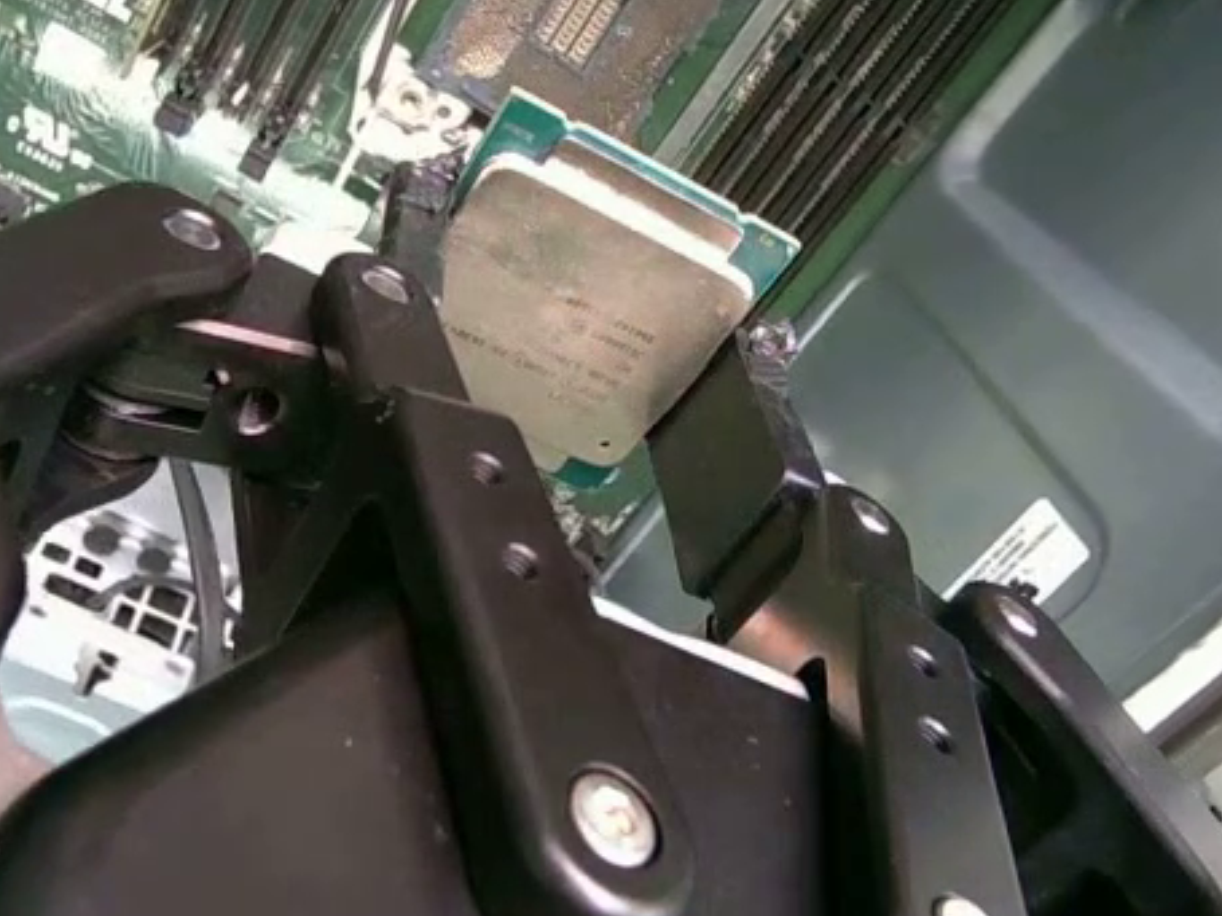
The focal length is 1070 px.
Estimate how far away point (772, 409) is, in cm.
13.7
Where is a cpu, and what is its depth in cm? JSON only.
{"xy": [584, 321], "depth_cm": 14.5}
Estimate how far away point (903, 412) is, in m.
0.22
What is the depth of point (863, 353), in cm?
24.7
